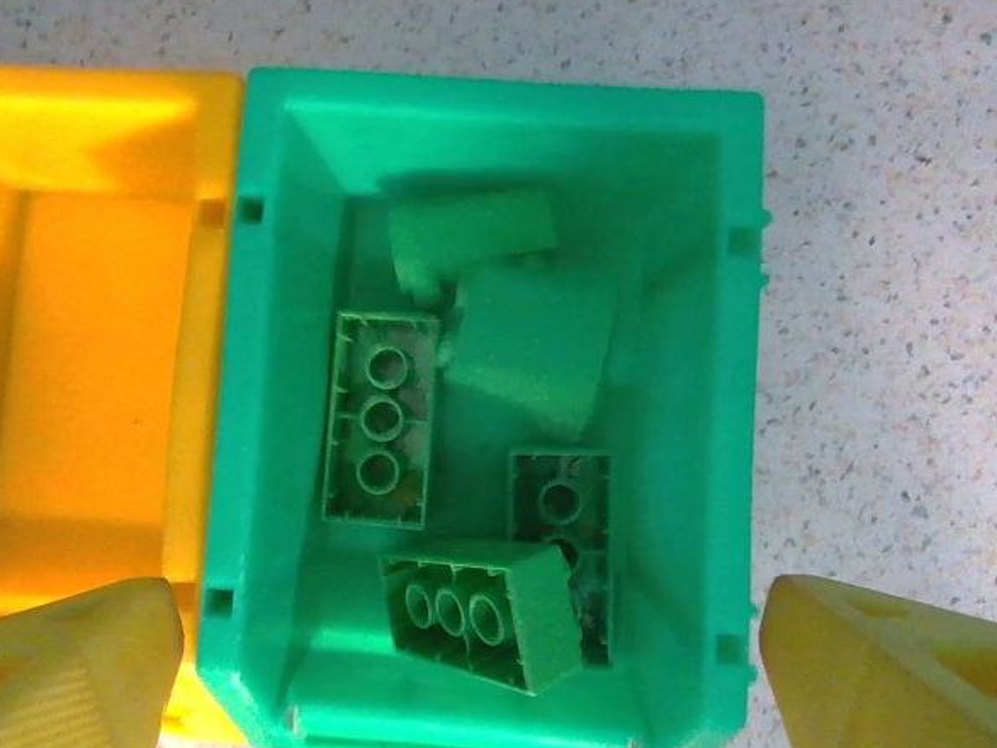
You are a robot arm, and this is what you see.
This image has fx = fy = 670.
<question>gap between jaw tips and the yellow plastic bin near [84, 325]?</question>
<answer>20.0 cm</answer>
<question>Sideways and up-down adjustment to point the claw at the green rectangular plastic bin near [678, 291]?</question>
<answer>5.6 cm right, then 1.2 cm up</answer>
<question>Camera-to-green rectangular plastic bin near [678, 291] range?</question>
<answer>17.4 cm</answer>
